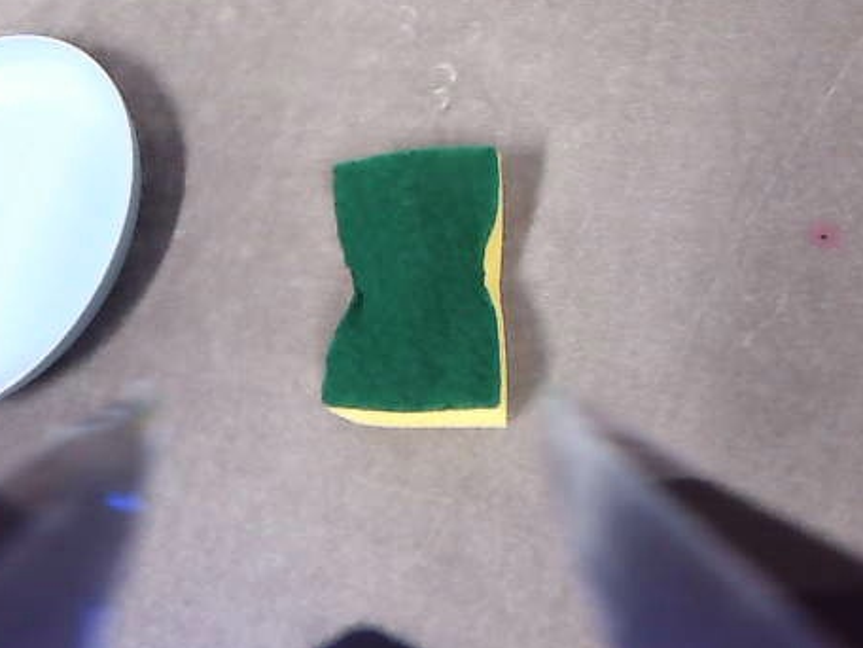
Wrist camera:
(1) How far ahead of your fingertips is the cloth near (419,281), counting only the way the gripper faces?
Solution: About 168mm
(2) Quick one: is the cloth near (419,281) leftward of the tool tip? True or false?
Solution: False
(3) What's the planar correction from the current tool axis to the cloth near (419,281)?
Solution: 25mm right, then 51mm down
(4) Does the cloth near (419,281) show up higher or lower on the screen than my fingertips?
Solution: Higher
